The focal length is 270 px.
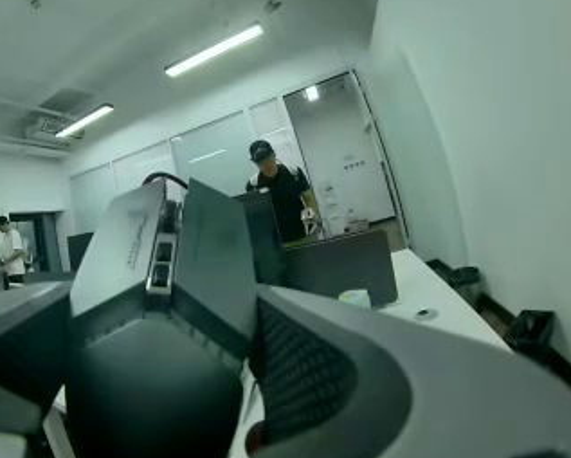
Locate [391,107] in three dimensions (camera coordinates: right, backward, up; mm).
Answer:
(1222, -2896, 1223)

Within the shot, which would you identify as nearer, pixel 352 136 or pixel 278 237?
pixel 278 237

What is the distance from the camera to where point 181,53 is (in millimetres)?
3036

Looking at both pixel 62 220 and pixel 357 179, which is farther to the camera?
pixel 62 220

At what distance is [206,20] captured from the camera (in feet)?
9.043

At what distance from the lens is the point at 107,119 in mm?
3443

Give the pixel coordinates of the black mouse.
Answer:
(137, 404)

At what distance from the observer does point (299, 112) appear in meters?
3.233

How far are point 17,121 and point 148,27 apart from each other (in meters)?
3.001

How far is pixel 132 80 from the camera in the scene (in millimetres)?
3254

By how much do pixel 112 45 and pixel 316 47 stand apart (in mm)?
2498

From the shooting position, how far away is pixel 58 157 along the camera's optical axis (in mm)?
3743

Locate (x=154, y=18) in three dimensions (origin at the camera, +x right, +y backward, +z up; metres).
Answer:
(-1.249, -2.092, 2.238)

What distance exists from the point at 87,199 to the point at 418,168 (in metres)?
4.762

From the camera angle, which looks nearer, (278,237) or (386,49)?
(278,237)

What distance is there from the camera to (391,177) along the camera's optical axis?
127.58 inches

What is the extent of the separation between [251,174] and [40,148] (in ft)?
11.780

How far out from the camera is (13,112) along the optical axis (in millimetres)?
2583
